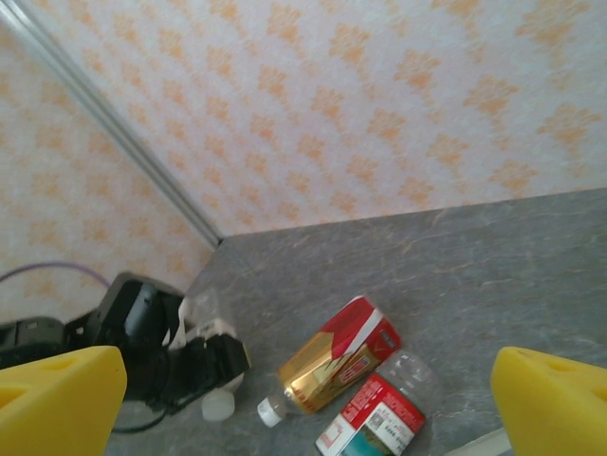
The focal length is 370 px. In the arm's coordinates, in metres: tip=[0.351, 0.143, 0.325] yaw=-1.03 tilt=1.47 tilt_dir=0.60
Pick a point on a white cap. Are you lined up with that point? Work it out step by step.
White cap: at (218, 403)
Spot straight below the gripper: below the picture
Gap right in the picture ~ -0.288 m
Gap up in the picture ~ 0.218 m
Picture right, in the arm's axes = (cos(yaw), sin(yaw)) = (cos(-1.03), sin(-1.03)) = (0.515, -0.857)
Picture up, in the arm's axes = (-sin(yaw), cos(yaw)) = (0.857, 0.515)
Move = gap right * picture right + gap up * picture up = -0.288 * (0.515, -0.857) + 0.218 * (0.857, 0.515) = (0.039, 0.359) m
New position = tip + move = (0.351, 0.143) + (0.039, 0.359) = (0.390, 0.502) m
Distance to move = sqrt(0.039**2 + 0.359**2) = 0.361 m
Lined up (within 0.02 m)? 0.361 >= 0.02, so no
